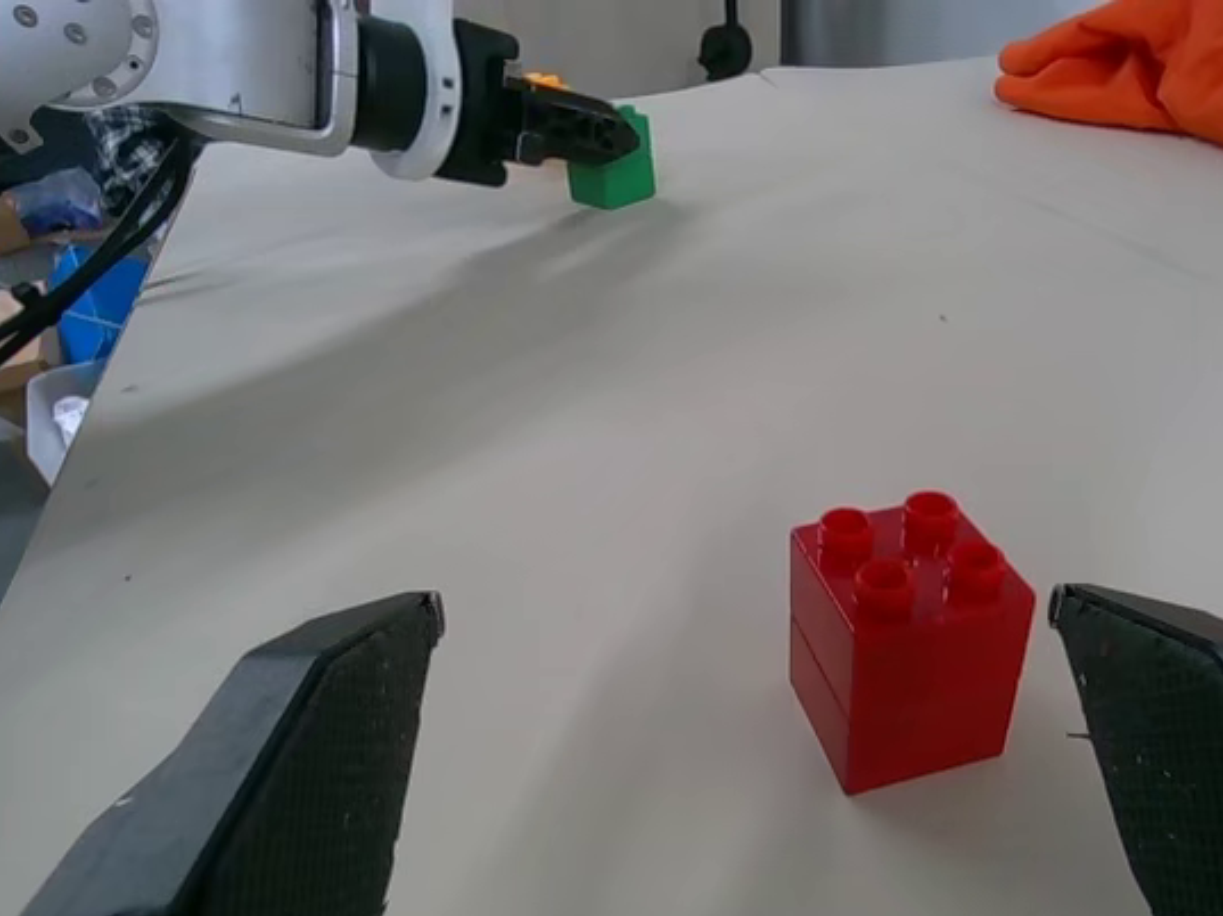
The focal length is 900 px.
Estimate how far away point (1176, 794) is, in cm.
7.8
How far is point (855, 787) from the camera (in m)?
0.16
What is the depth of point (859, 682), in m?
0.14
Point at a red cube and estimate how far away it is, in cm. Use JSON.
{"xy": [912, 614], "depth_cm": 14.1}
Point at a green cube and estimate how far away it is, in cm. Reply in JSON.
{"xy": [618, 183], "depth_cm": 43.1}
